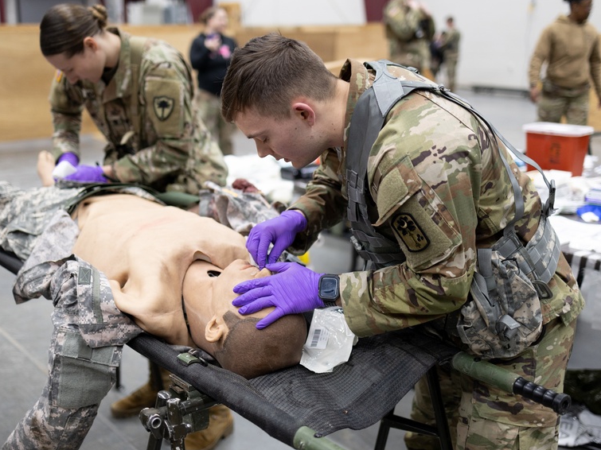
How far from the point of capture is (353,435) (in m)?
2.87

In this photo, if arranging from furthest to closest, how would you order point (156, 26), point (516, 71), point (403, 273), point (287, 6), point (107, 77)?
point (287, 6) > point (516, 71) > point (156, 26) > point (107, 77) > point (403, 273)

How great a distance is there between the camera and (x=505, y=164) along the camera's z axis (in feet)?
4.72

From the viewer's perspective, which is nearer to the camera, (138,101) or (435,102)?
(435,102)

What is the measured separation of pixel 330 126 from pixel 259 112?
16 centimetres

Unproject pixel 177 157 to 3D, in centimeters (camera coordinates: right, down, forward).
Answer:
(-48, -27, 263)

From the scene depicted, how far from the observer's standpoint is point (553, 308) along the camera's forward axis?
1570 millimetres

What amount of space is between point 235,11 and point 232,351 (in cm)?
1060

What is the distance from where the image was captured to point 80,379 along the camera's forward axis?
63.0 inches

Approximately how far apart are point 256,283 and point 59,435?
603 millimetres

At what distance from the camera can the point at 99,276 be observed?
1.72 meters

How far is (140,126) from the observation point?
2.71 meters

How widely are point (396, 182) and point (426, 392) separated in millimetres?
970

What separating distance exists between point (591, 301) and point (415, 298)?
292cm

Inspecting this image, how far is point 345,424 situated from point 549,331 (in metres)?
0.59

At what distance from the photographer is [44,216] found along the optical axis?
7.71 ft

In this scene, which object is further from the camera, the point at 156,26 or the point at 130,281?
the point at 156,26

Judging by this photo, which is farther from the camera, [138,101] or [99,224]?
[138,101]

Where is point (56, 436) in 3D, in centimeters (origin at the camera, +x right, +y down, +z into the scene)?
(-58, 50, 160)

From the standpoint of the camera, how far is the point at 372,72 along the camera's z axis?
1.53 m

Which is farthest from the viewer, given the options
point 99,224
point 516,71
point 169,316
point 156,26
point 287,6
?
point 287,6

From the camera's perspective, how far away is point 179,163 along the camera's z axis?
2650 millimetres

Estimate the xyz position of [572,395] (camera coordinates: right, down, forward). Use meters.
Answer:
(1.18, 0.74, 3.00)
